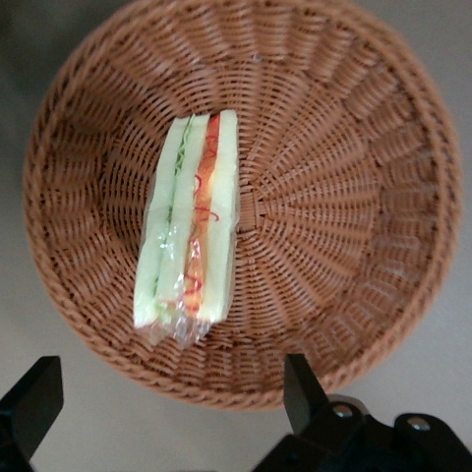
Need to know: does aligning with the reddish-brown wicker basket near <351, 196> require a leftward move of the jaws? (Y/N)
N.

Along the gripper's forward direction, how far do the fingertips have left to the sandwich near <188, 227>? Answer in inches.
~2.4 in.

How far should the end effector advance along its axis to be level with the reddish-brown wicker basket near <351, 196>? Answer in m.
~0.139 m.

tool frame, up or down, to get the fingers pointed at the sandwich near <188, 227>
Up.

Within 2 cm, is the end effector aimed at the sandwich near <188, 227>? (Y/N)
N.

